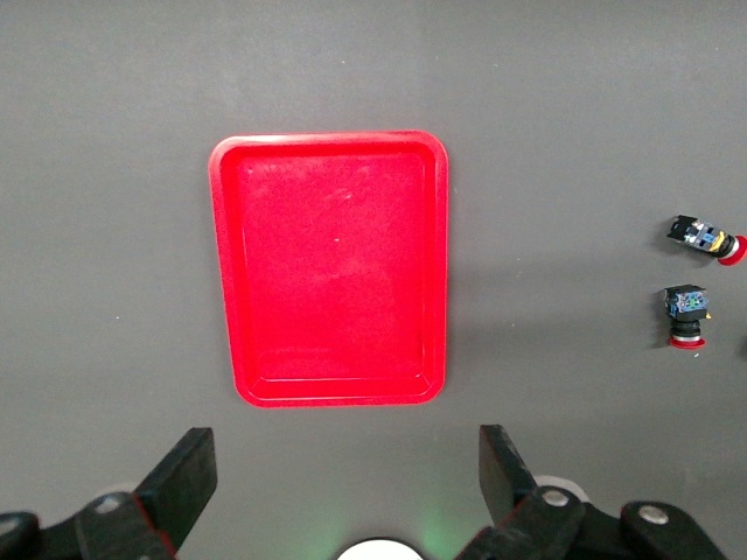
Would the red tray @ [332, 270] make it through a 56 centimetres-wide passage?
Yes.
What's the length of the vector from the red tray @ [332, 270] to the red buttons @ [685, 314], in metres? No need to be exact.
0.44 metres.
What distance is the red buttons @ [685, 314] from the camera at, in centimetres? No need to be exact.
55 centimetres.
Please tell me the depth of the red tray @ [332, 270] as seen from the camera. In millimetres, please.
557 millimetres.
